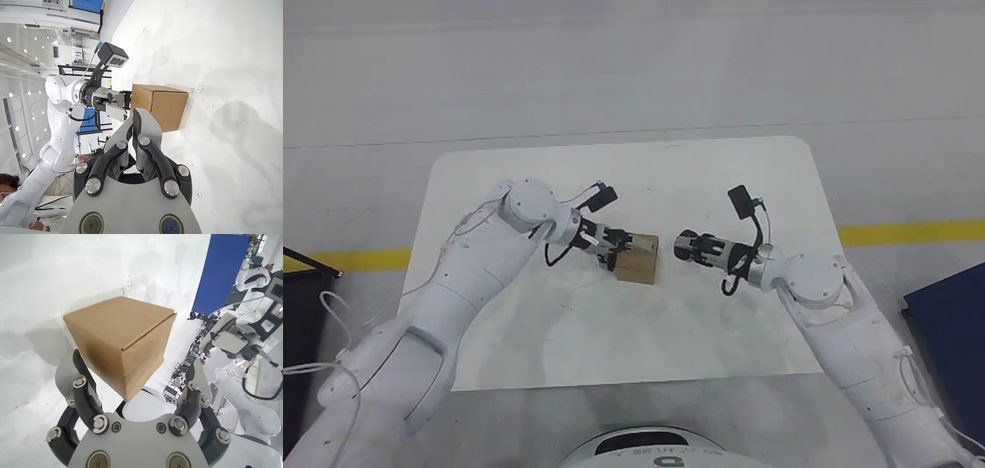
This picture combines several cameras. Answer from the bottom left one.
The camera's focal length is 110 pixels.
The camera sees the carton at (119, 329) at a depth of 8.3 cm.
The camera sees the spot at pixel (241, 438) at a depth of 32.3 cm.
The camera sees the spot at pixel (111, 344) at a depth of 7.1 cm.
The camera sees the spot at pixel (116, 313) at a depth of 10.3 cm.
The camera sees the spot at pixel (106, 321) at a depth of 9.2 cm.
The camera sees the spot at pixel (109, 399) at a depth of 25.3 cm.
